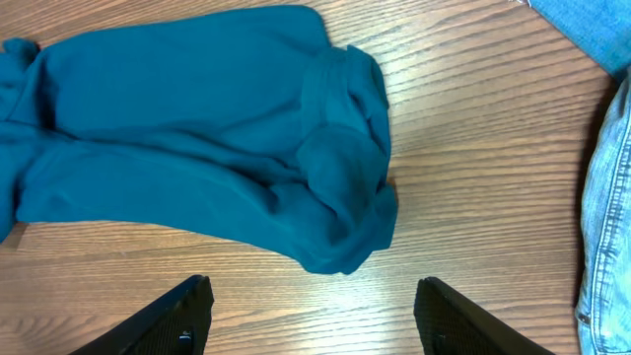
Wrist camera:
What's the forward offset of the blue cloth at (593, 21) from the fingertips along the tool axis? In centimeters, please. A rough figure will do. 22 centimeters more.
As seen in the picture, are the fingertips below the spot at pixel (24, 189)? Yes.
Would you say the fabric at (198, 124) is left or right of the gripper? For the fabric at (198, 124), it's left.
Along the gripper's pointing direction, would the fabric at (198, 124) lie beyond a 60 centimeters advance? no
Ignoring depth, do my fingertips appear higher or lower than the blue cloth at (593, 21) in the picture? In the picture, the fingertips appear lower than the blue cloth at (593, 21).
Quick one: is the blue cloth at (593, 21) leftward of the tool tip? no
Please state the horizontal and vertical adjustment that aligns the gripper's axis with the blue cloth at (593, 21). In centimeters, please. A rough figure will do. The gripper should go 23 centimeters right and 8 centimeters up.
